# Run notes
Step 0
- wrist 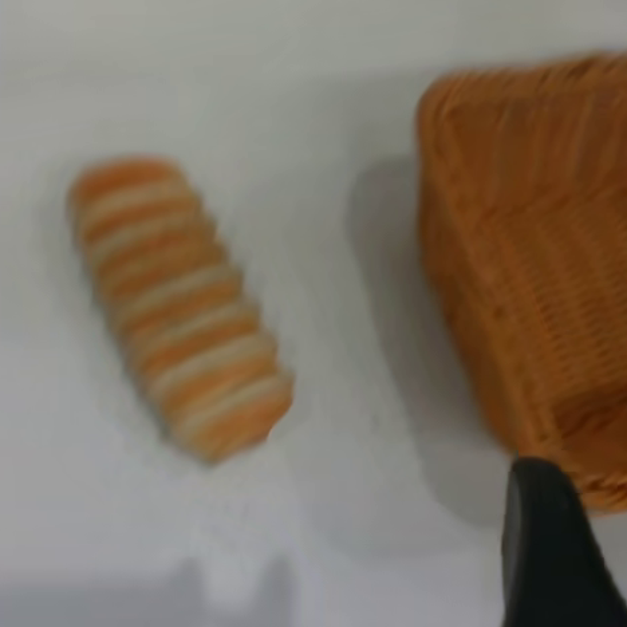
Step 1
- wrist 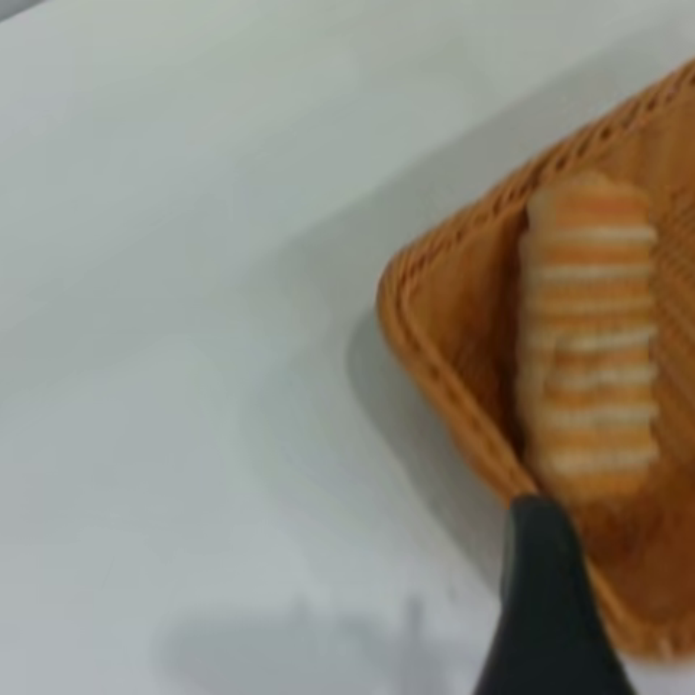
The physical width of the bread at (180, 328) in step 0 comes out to 6.1 cm.
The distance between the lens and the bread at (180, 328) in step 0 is 34.7 cm.
